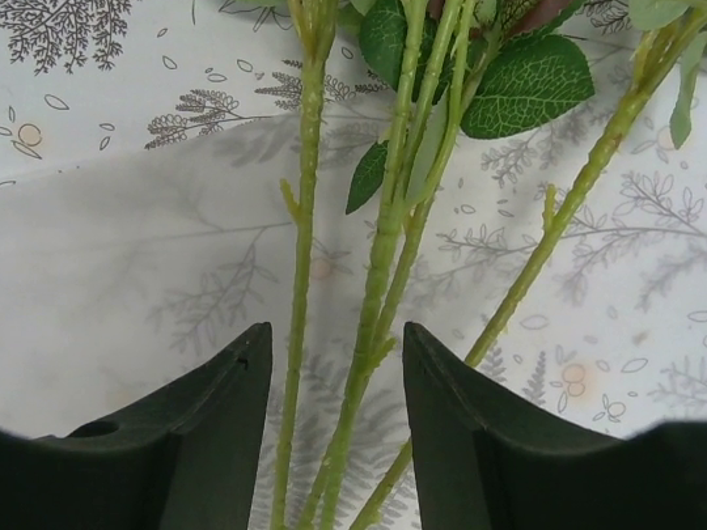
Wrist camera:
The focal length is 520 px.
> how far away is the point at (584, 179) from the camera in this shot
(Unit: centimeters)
16.7
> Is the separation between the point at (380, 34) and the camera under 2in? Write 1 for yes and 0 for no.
0
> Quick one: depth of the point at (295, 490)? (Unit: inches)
7.7
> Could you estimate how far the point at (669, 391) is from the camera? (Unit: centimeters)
20.4
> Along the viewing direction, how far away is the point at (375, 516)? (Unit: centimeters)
18.9
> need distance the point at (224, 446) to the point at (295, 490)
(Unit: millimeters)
121
